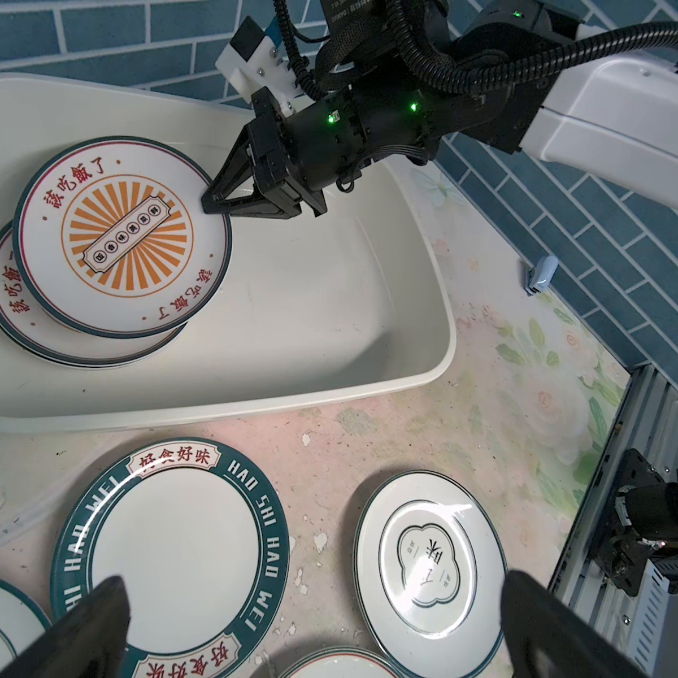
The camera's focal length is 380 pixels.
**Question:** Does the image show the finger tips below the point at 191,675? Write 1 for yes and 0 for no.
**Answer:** 0.

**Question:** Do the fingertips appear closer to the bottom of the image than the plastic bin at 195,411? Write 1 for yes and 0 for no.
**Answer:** 1.

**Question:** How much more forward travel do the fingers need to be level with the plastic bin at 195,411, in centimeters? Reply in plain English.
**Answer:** Along the tool axis, the plastic bin at 195,411 sits beyond the tool tip by 17.9 cm.

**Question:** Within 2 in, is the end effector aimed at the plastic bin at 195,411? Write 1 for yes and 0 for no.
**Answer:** 0

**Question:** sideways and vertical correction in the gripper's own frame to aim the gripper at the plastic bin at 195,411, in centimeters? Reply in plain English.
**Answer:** To line the gripper up with the plastic bin at 195,411 in its own frame, it should move 8.3 cm to the left and 6.4 cm down.

